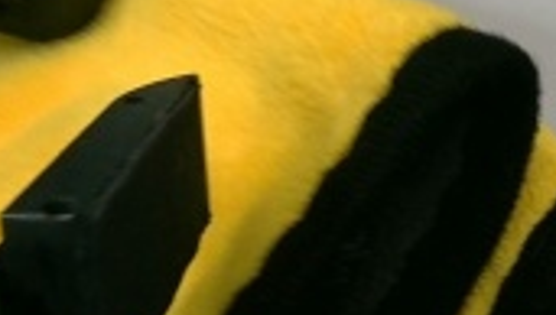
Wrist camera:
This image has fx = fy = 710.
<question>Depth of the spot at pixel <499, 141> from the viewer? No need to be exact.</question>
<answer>About 0.11 m</answer>
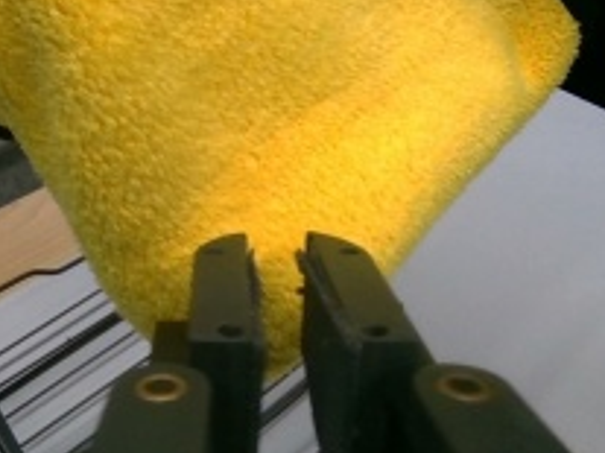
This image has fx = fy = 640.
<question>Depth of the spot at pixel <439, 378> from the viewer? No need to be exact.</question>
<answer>About 0.07 m</answer>
